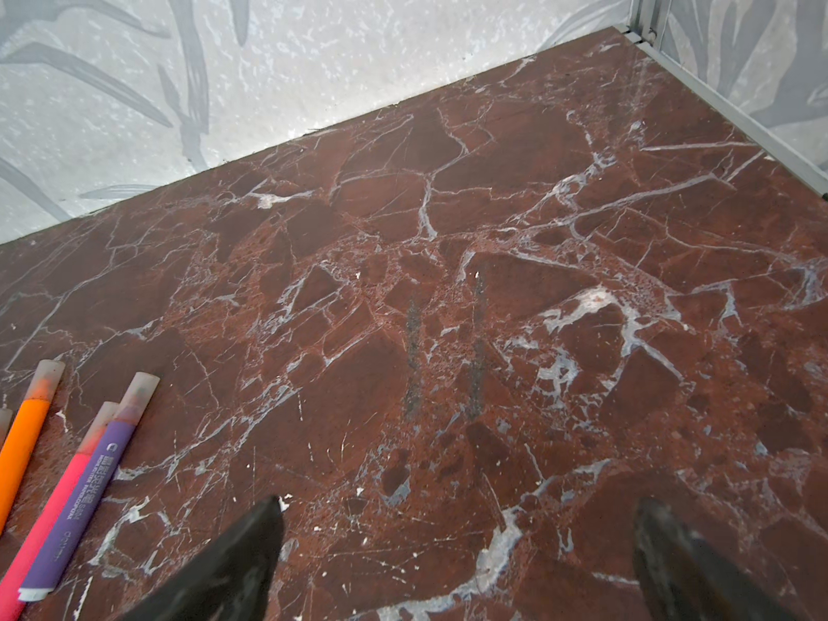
Input: Plotting raw top-origin pixel (x, y) centers on a standard y-up chart, which point sits nearer the chart's bottom, the pale translucent pen cap @ column 43, row 384 or the purple pen @ column 60, row 544?
Output: The pale translucent pen cap.
Input: Pulling the purple pen @ column 60, row 544 toward the side edge of the photo it's closest to: right or left?
Output: Left.
Input: If the pale translucent pen cap @ column 43, row 384 switched sides relative to the gripper, would it end up on the camera's left?
Output: No.
